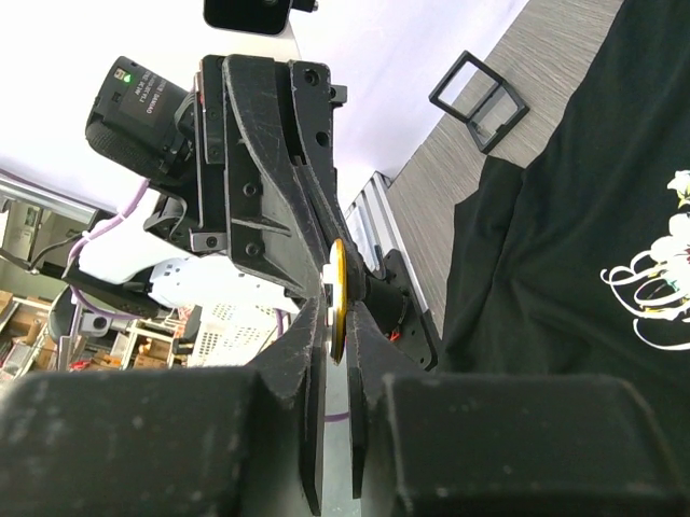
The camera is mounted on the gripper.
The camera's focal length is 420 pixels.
Which object, the spot at (479, 210) or the spot at (19, 186), has more distance to the camera?
The spot at (19, 186).
Report the depth value at the spot at (137, 355). Measure in cm.
335 centimetres.
Is the spot at (341, 303) at less than 30 centimetres from the camera? Yes or no?
Yes.
Which object has the greater depth, the spot at (562, 103) or the spot at (321, 193)?
The spot at (562, 103).
Distance of the spot at (184, 129) from the lens in cm?
26 centimetres.
